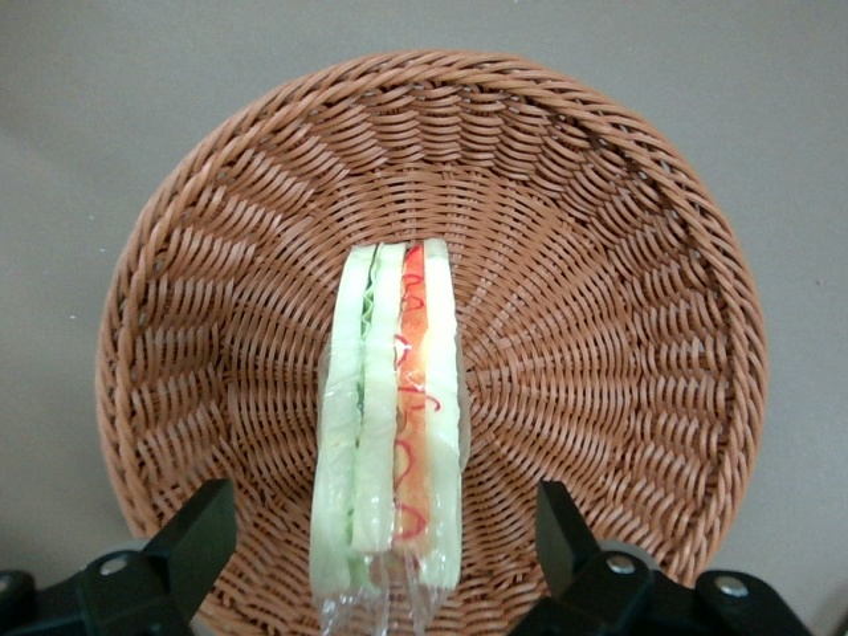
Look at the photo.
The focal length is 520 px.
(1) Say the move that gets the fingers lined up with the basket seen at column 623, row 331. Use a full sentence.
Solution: The end effector points straight at the basket seen at column 623, row 331 after shifting 11.4 cm to the right and 3.1 cm up.
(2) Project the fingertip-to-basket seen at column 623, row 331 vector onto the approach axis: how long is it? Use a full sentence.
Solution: Only counting the approach direction, the basket seen at column 623, row 331 is forward of the fingertip plane by 10.7 cm.
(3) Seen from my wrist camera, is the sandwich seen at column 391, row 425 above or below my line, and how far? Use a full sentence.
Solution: In the wrist view, the vertical jog that puts the tool tip in line with the sandwich seen at column 391, row 425 is 1.5 cm up.
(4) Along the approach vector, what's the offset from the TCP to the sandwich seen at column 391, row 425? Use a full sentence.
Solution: The approach depth from the fingertips to the sandwich seen at column 391, row 425 is about 1.6 cm.
